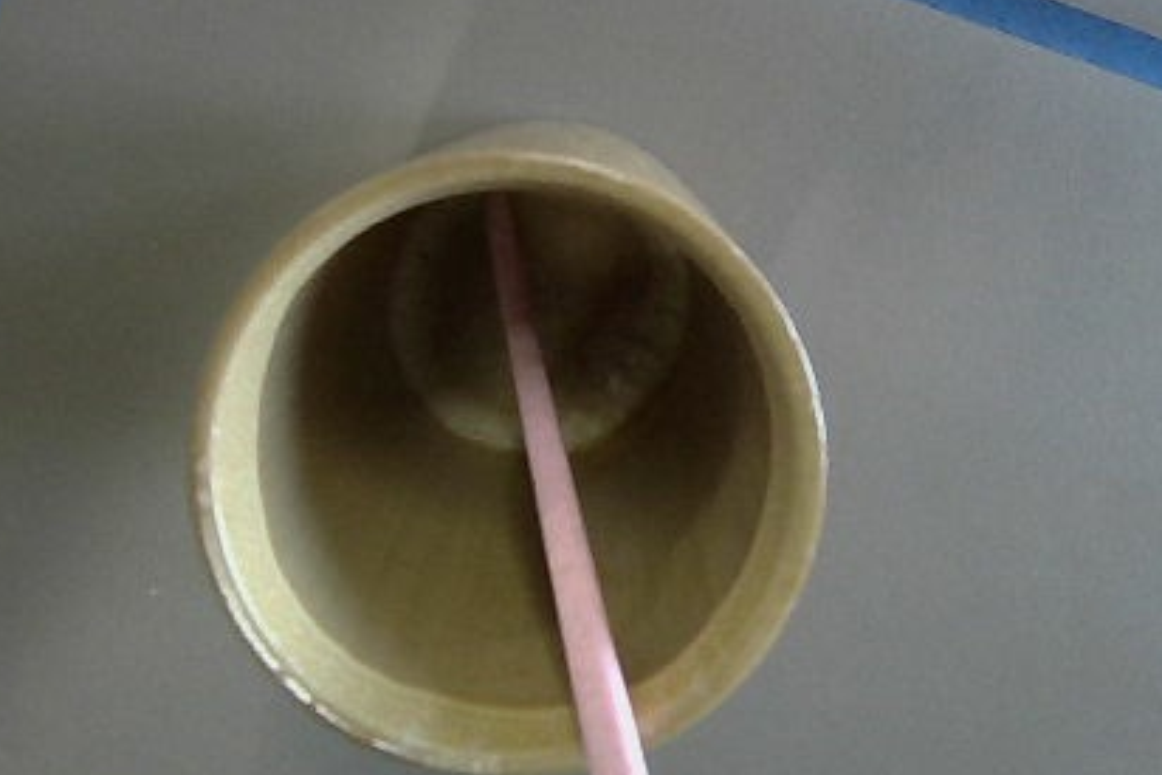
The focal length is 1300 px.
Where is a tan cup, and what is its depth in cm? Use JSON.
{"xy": [418, 432], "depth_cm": 27.3}
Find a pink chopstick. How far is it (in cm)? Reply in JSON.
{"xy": [602, 694], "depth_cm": 15.8}
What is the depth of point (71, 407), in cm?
30.3
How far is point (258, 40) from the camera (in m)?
0.29
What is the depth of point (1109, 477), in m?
0.30
